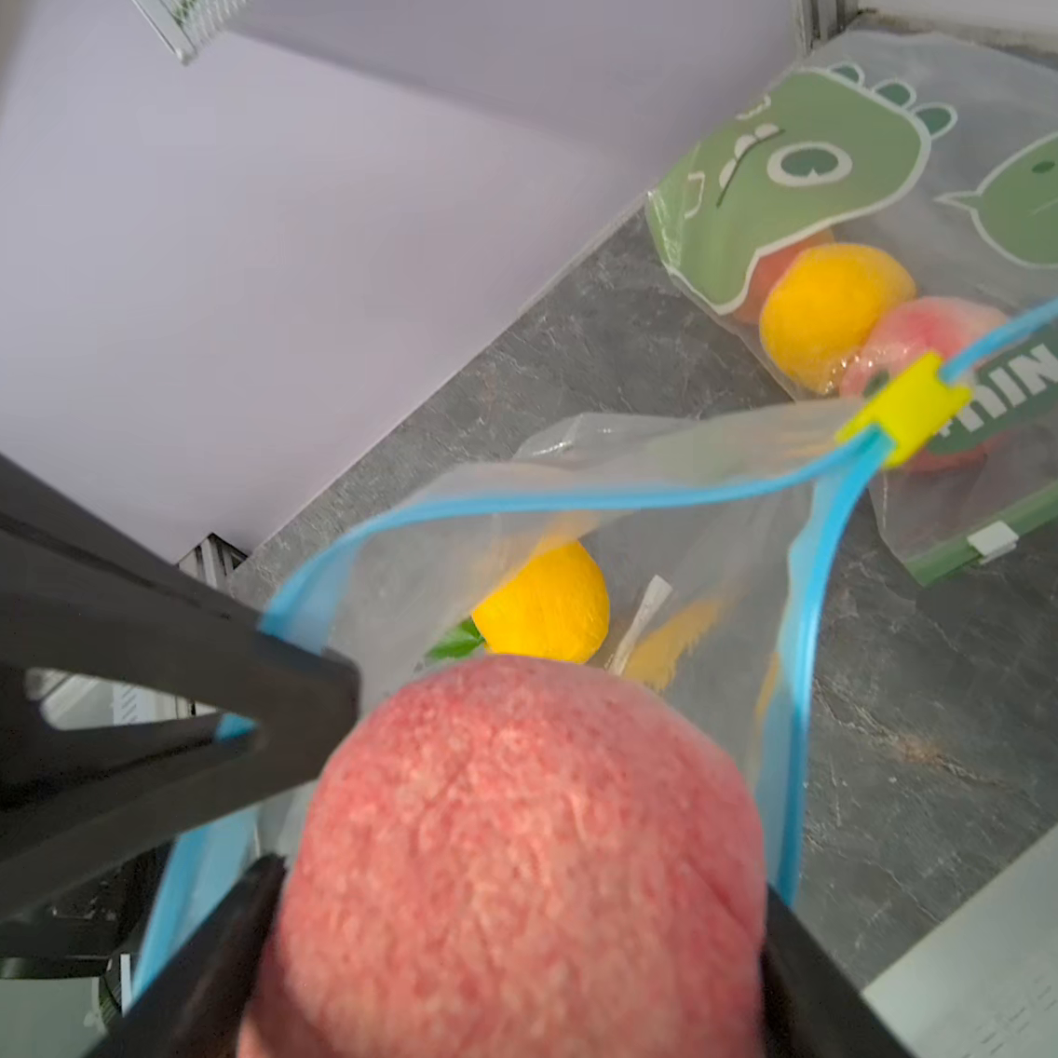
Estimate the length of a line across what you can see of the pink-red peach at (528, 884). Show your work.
Actual span ≈ 5.8 cm
Opposite edges: (287, 884), (766, 884)
Span in the image = 766 − 287 = 479 px
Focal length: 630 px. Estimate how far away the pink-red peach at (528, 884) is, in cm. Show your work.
Depth = focal length × actual span ÷ span in the image = 630 × 5.8 ÷ 479 = 7.6 cm
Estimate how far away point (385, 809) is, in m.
0.075
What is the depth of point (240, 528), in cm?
63.2
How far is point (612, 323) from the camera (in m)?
0.490
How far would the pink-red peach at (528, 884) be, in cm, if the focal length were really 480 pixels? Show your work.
Depth = focal length × actual span ÷ span in the image = 480 × 5.8 ÷ 479 = 5.8 cm
